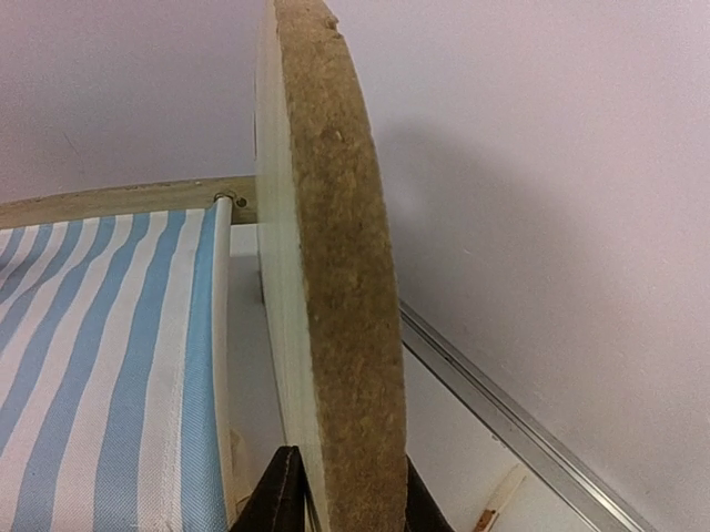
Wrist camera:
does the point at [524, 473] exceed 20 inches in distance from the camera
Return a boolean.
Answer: False
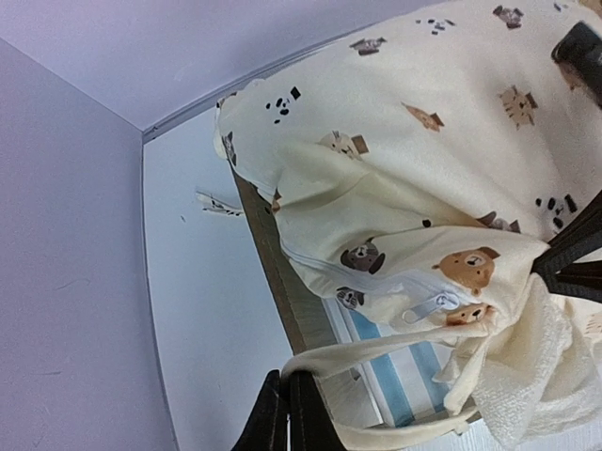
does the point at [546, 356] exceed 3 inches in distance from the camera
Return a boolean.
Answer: True
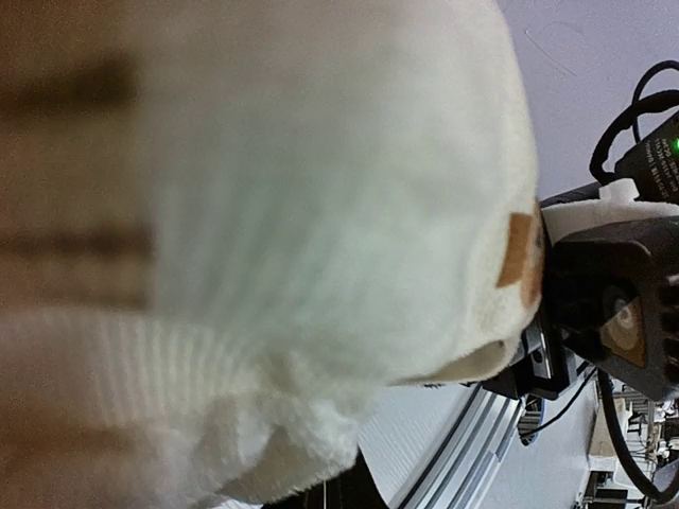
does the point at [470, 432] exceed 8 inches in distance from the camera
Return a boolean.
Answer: True
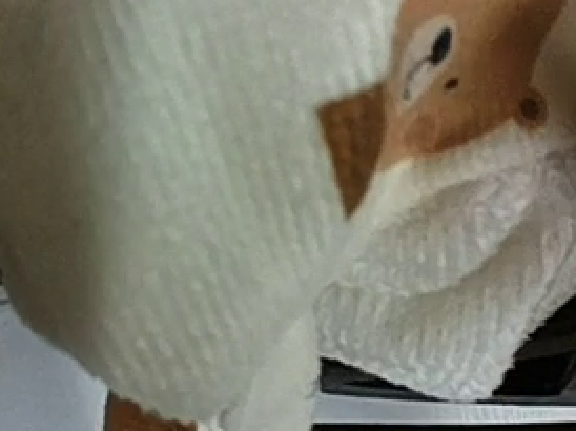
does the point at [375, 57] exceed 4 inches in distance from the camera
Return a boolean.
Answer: False
